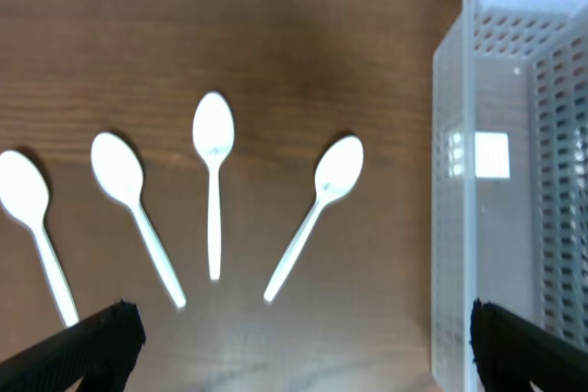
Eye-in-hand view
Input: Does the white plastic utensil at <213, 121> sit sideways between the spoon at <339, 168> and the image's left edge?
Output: yes
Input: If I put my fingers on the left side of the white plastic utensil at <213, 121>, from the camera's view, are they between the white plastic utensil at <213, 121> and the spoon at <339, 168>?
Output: no
